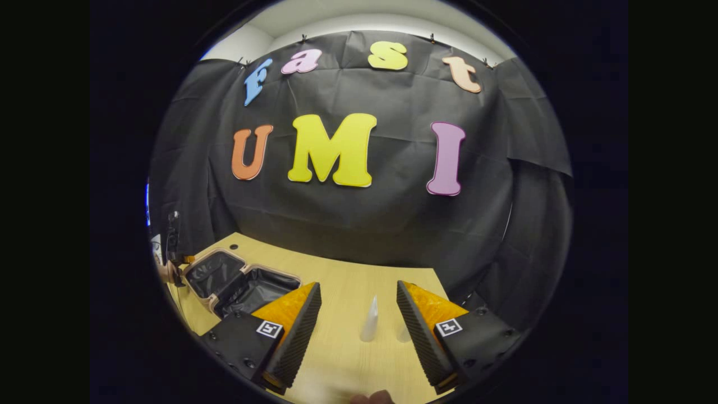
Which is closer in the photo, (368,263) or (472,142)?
(472,142)

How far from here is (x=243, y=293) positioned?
0.463m

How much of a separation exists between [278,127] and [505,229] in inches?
46.94

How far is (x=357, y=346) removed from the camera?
0.369 m

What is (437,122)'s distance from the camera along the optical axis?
58.7 cm

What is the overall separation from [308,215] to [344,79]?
73.1 centimetres

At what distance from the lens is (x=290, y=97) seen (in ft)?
2.104

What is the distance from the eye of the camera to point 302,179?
2.433ft

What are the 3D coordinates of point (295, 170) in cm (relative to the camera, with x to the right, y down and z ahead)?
(-25.5, -23.3, 73.2)

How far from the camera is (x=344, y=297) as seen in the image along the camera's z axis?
1.876ft

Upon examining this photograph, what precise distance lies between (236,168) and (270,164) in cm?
21.9

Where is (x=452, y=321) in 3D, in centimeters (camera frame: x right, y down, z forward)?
(5.0, 6.0, 7.1)

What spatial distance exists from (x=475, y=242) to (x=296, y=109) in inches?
41.57

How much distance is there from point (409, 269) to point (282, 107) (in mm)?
1018

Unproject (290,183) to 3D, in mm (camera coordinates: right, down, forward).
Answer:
(-282, -175, 754)

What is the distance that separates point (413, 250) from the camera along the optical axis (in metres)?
0.766

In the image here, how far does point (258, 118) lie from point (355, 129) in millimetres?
482

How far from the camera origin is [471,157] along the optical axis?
2.007ft

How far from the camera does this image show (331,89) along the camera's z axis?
61.9 centimetres
